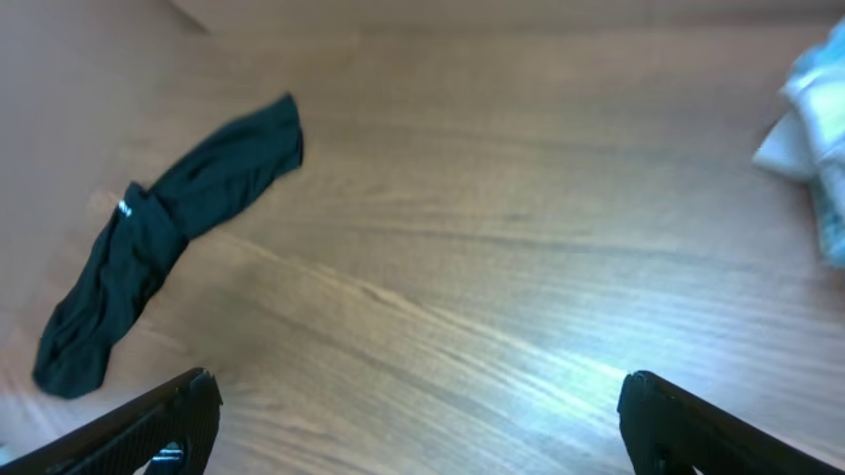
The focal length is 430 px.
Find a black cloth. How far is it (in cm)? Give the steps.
Location: (218, 178)
Edge pixels: (33, 375), (285, 97)
Span in pixels = sqrt((285 - 33)^2 + (375 - 97)^2) = 375 px
True span: about 60.8 cm
Distance from the camera = focal length * true span / span in pixels = 430 * 60.8 / 375 = 69.7 cm
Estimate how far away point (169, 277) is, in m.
0.650
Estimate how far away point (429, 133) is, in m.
0.545
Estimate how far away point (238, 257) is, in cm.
60.5
